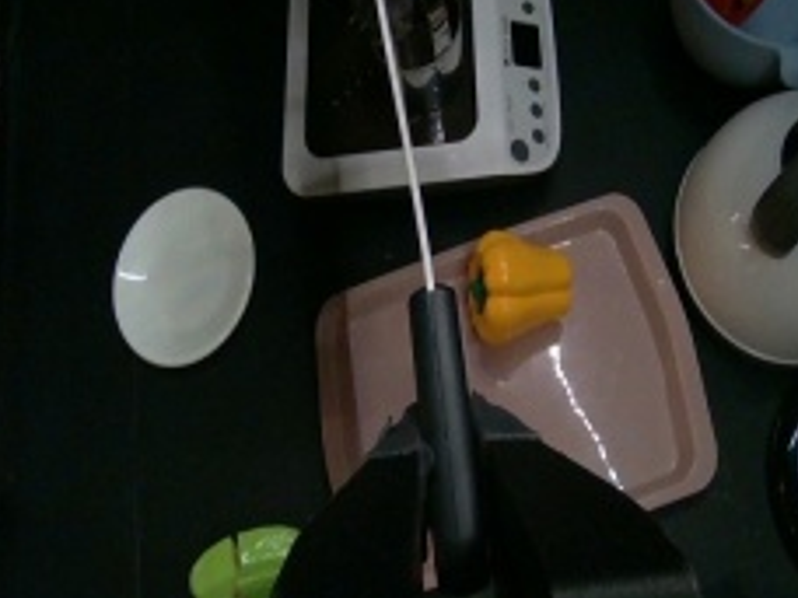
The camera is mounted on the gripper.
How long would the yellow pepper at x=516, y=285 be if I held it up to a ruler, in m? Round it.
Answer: 0.06 m
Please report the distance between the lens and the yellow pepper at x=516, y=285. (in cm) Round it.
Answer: 31 cm
